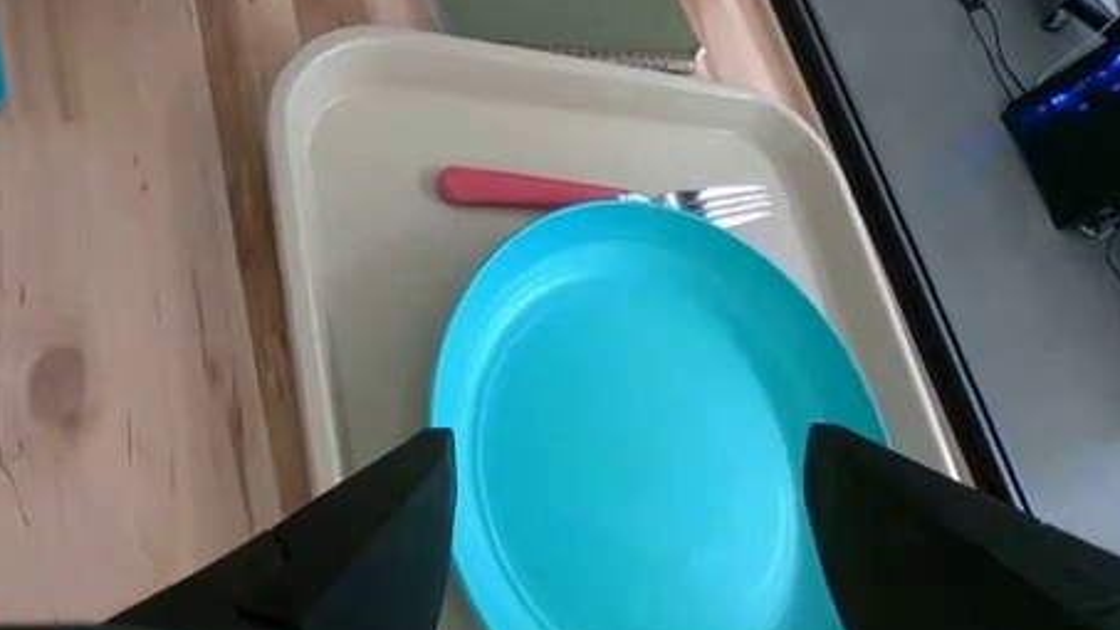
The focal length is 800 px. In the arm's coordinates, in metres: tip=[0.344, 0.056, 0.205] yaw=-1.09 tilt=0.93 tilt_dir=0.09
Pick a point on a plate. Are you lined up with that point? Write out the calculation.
Plate: at (644, 359)
Spot straight below the gripper: (326, 614)
Gap right in the image ≈ 0.135 m
Gap up in the image ≈ 0.125 m
Image right, in the arm's axes = (cos(yaw), sin(yaw)) = (cos(-1.09), sin(-1.09)) = (0.462, -0.887)
Image up, in the arm's axes = (-sin(yaw), cos(yaw)) = (0.887, 0.462)
Move = gap right * image right + gap up * image up = 0.135 * (0.462, -0.887) + 0.125 * (0.887, 0.462) = (0.173, -0.062) m
Target = tip + move = (0.344, 0.056) + (0.173, -0.062) = (0.517, -0.006) m
Length of the move = sqrt(0.173^2 + (-0.062)^2) = 0.184 m
Lined up (within 0.02 m)? 0.184 >= 0.02, so no
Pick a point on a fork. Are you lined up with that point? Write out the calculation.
Fork: at (475, 186)
Spot straight below the gripper: (326, 614)
Gap right in the image ≈ 0.042 m
Gap up in the image ≈ 0.193 m
Image right, in the arm's axes = (cos(yaw), sin(yaw)) = (cos(-1.09), sin(-1.09)) = (0.462, -0.887)
Image up, in the arm's axes = (-sin(yaw), cos(yaw)) = (0.887, 0.462)
Move = gap right * image right + gap up * image up = 0.042 * (0.462, -0.887) + 0.193 * (0.887, 0.462) = (0.191, 0.052) m
Target = tip + move = (0.344, 0.056) + (0.191, 0.052) = (0.535, 0.108) m
Length of the move = sqrt(0.191^2 + 0.052^2) = 0.198 m
Lined up (within 0.02 m)? 0.198 >= 0.02, so no
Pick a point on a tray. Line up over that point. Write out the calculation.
Tray: at (404, 105)
Spot straight below the gripper: (326, 614)
Gap right in the image ≈ 0.004 m
Gap up in the image ≈ 0.233 m
Image right, in the arm's axes = (cos(yaw), sin(yaw)) = (cos(-1.09), sin(-1.09)) = (0.462, -0.887)
Image up, in the arm's axes = (-sin(yaw), cos(yaw)) = (0.887, 0.462)
Move = gap right * image right + gap up * image up = 0.004 * (0.462, -0.887) + 0.233 * (0.887, 0.462) = (0.209, 0.104) m
Target = tip + move = (0.344, 0.056) + (0.209, 0.104) = (0.553, 0.160) m
Length of the move = sqrt(0.209^2 + 0.104^2) = 0.233 m
Lined up to begin with (within 0.02 m)? 0.233 >= 0.02, so no
